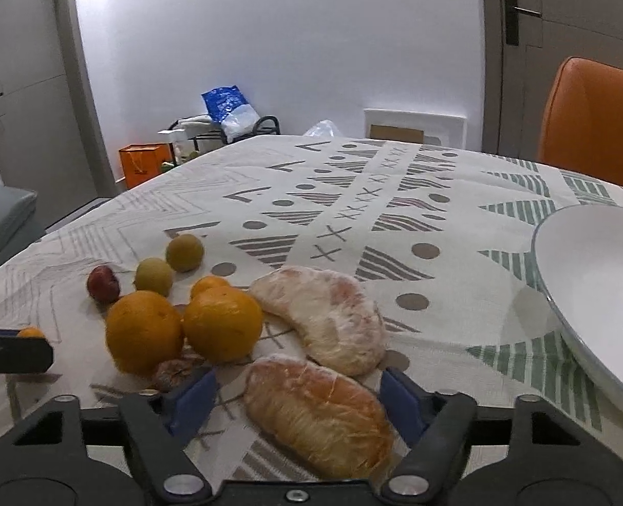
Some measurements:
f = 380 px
| the surface at (x=398, y=301) depth estimate | 21 centimetres |
| the surface at (x=163, y=131) depth estimate | 193 centimetres |
| the surface at (x=560, y=252) depth estimate | 19 centimetres |
| the surface at (x=290, y=50) depth estimate | 167 centimetres |
| the surface at (x=164, y=92) depth estimate | 212 centimetres |
